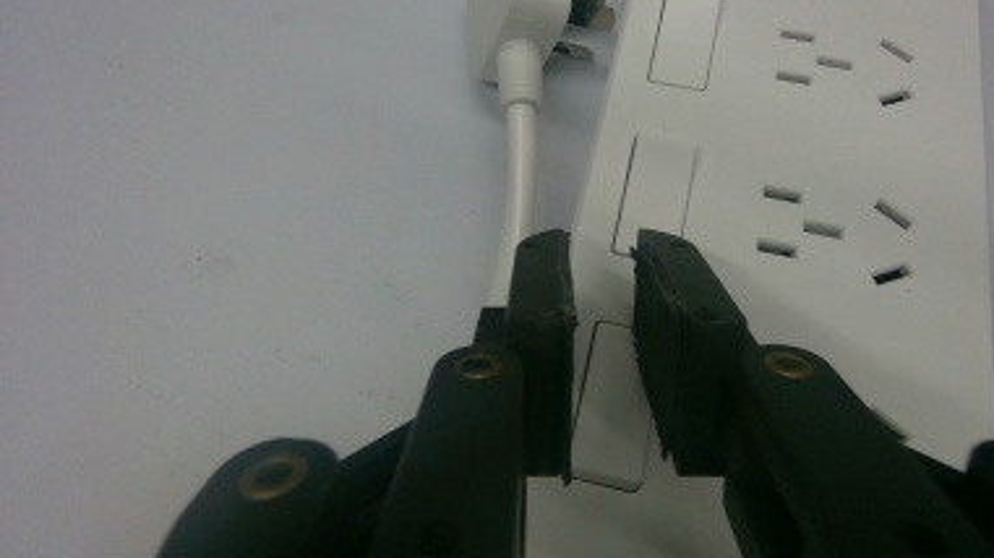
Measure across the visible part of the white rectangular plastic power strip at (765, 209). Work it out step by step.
True size ≈ 8.7 cm
Edge pixels: (579, 212), (984, 207)
Apparent size = sqrt((984 - 579)^2 + (212 - 207)^2) = 405 px
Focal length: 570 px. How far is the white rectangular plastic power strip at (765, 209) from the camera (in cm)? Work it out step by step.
Distance from the camera = focal length * true size / apparent size = 570 * 8.7 / 405 = 12.2 cm
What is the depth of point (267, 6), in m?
0.18
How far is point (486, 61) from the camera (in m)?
0.15
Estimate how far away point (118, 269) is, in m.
0.15
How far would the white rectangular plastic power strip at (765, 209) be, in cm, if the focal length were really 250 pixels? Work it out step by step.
Distance from the camera = focal length * true size / apparent size = 250 * 8.7 / 405 = 5.4 cm
